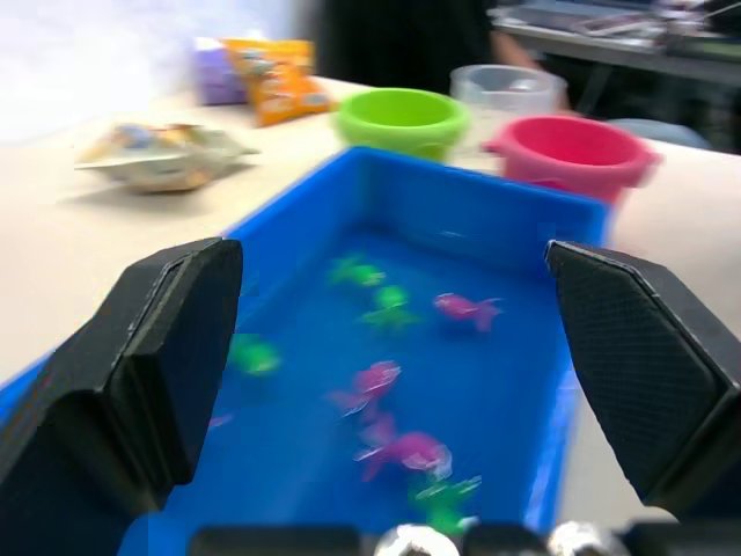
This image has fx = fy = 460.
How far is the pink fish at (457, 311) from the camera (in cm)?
29.6
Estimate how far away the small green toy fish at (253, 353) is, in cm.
26.5
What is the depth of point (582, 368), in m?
0.085
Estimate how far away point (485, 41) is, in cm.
85.1
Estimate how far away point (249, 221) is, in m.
0.255
